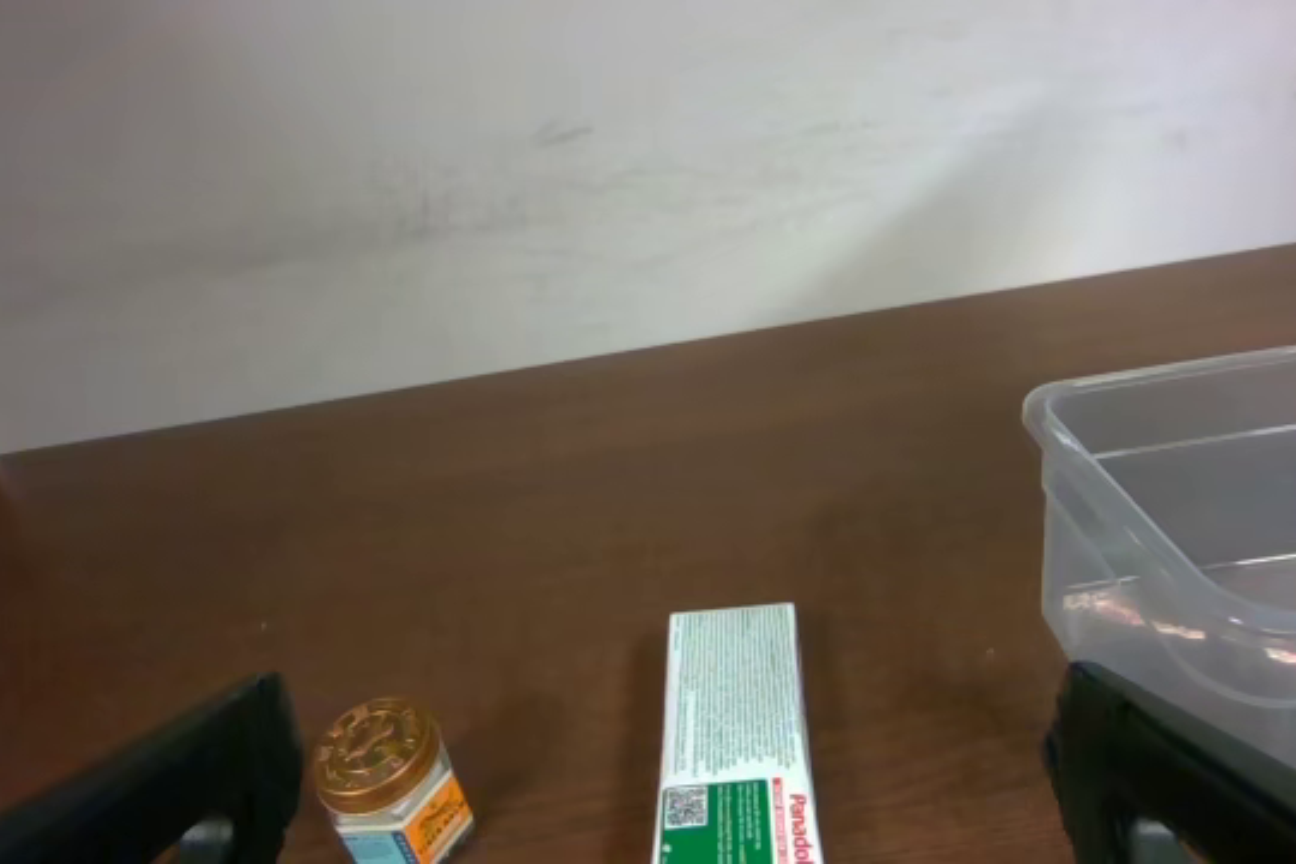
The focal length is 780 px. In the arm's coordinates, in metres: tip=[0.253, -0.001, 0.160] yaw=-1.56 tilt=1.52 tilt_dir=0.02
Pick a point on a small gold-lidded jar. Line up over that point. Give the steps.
Small gold-lidded jar: at (387, 788)
Where the gripper would land: below the picture
Error right in the picture ~ -0.107 m
Error up in the picture ~ 0.088 m
Picture right, in the arm's axes = (cos(yaw), sin(yaw)) = (cos(-1.56), sin(-1.56)) = (0.011, -1.000)
Picture up, in the arm's axes = (-sin(yaw), cos(yaw)) = (1.000, 0.011)
Move = error right * picture right + error up * picture up = -0.107 * (0.011, -1.000) + 0.088 * (1.000, 0.011) = (0.087, 0.108) m
Goal = tip + move = (0.253, -0.001) + (0.087, 0.108) = (0.340, 0.107) m
Distance to move = sqrt(0.087**2 + 0.108**2) = 0.139 m
Lined up before moving (within 0.02 m)? 0.139 >= 0.02, so no
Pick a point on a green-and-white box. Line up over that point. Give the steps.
Green-and-white box: at (735, 788)
Where the gripper would land: below the picture
Error right in the picture ~ -0.002 m
Error up in the picture ~ 0.092 m
Picture right, in the arm's axes = (cos(yaw), sin(yaw)) = (cos(-1.56), sin(-1.56)) = (0.011, -1.000)
Picture up, in the arm's axes = (-sin(yaw), cos(yaw)) = (1.000, 0.011)
Move = error right * picture right + error up * picture up = -0.002 * (0.011, -1.000) + 0.092 * (1.000, 0.011) = (0.092, 0.003) m
Goal = tip + move = (0.253, -0.001) + (0.092, 0.003) = (0.345, 0.002) m
Distance to move = sqrt(0.092**2 + 0.003**2) = 0.092 m
Lined up before moving (within 0.02 m)? 0.092 >= 0.02, so no
